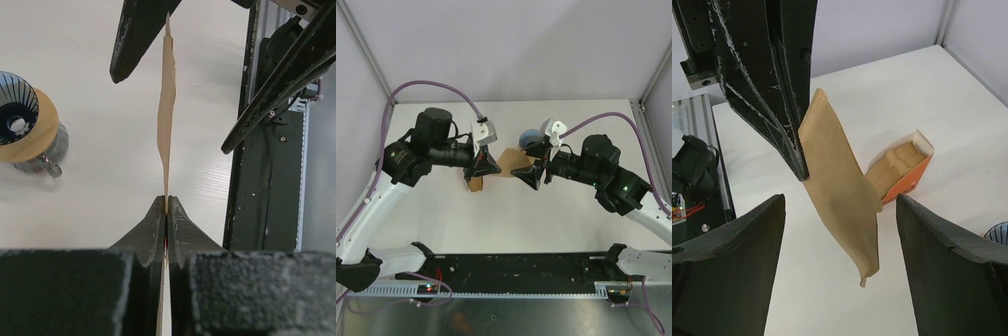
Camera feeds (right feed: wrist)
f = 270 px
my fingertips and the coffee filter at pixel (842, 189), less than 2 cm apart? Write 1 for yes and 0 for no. 1
